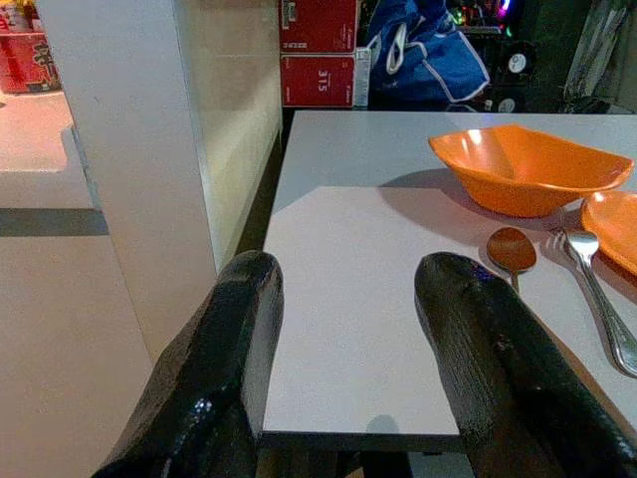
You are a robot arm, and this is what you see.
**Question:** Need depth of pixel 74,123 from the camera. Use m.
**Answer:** 0.302

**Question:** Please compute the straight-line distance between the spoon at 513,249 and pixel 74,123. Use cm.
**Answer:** 37.3

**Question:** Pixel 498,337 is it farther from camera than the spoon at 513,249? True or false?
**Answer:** False

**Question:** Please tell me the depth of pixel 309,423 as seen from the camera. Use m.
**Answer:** 0.218

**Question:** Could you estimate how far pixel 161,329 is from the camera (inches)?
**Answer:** 16.0

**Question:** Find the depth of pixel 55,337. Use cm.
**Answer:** 43.3

